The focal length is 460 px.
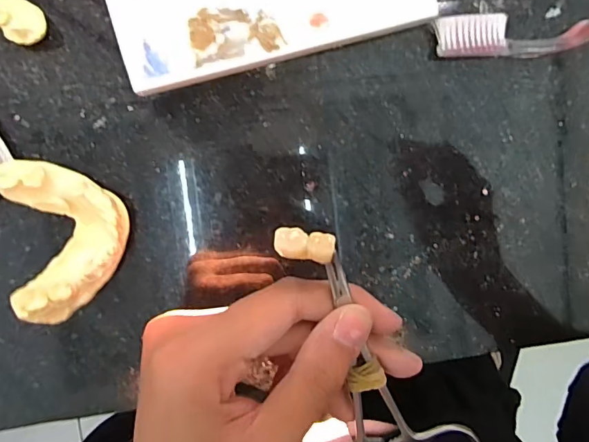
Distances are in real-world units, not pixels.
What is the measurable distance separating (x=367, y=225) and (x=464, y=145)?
0.222ft

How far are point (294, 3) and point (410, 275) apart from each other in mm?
151

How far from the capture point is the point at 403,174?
0.814ft

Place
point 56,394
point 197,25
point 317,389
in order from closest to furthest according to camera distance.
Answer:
1. point 317,389
2. point 197,25
3. point 56,394

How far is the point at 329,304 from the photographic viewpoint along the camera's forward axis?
0.16 m

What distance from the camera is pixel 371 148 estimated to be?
24.5 centimetres

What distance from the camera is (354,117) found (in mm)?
243

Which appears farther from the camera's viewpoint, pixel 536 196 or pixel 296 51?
pixel 536 196

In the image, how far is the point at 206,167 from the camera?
237 millimetres

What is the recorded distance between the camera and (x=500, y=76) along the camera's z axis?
24.8 centimetres

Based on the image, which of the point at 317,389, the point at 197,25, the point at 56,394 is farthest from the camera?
the point at 56,394

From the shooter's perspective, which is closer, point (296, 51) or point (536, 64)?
point (296, 51)

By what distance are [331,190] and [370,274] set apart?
0.05 m

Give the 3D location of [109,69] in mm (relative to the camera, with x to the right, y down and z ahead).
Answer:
(-91, -74, 227)

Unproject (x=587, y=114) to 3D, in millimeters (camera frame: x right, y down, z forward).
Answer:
(162, -59, 256)

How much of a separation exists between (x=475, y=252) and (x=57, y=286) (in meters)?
0.21

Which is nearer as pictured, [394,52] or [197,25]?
[197,25]

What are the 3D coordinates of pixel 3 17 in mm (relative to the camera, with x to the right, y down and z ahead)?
(-130, -91, 208)

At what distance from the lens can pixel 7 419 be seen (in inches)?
9.40

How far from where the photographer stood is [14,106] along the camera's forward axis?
0.22 m

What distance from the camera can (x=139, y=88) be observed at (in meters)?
0.22

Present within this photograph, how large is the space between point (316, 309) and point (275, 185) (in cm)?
9.8

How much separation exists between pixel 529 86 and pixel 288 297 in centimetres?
18.9
